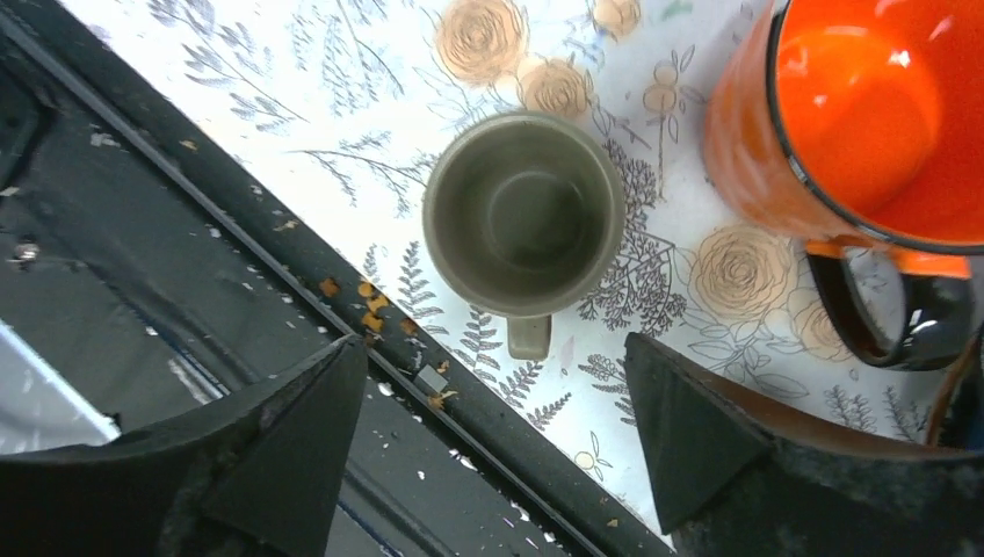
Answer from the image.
Please provide the x, y, z coordinates, in cm, of the grey cup in a frame centered at the closed fingertips of the gripper and aligned with the camera (x right, y down, z forward).
Answer:
1.2, -5.4, 5.8
Give the orange mug's location relative to the fingertip point as (x, y, z) in cm; axes follow the camera with x right, y down, z forward.
Answer:
13.2, -7.9, 3.8
